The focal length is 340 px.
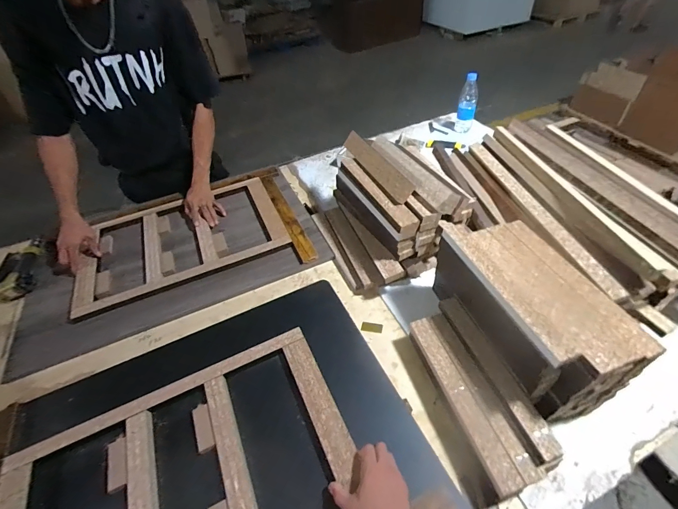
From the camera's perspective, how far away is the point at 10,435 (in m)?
0.620

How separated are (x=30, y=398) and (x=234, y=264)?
1.657 feet

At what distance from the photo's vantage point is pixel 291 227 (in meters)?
0.985

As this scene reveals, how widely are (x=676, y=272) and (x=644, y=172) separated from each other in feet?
5.925

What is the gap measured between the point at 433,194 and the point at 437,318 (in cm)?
27.3

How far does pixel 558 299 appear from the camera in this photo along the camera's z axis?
554 mm

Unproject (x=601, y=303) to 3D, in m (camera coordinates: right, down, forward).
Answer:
(0.421, 0.079, 0.539)

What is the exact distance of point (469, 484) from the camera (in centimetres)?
56.1

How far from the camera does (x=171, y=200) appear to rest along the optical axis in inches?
43.98

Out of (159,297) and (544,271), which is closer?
(544,271)

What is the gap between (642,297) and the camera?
646mm

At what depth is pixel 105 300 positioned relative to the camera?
2.707 ft

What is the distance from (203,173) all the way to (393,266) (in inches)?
27.37

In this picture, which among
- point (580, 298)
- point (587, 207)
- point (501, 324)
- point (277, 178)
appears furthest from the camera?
point (277, 178)

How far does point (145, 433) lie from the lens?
616 mm

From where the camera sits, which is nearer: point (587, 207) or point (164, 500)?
point (164, 500)

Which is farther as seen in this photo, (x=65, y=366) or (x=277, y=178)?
(x=277, y=178)

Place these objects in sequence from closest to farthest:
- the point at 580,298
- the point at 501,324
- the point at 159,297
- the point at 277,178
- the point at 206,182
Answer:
the point at 580,298 < the point at 501,324 < the point at 159,297 < the point at 206,182 < the point at 277,178

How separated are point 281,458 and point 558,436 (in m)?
0.488

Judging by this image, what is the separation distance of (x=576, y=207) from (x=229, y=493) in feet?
2.925

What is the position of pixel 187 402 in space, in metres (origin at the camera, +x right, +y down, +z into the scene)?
(-0.296, 0.289, 0.656)

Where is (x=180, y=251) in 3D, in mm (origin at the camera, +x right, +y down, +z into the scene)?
(-452, -10, 958)

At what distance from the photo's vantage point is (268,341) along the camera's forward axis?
2.409 feet
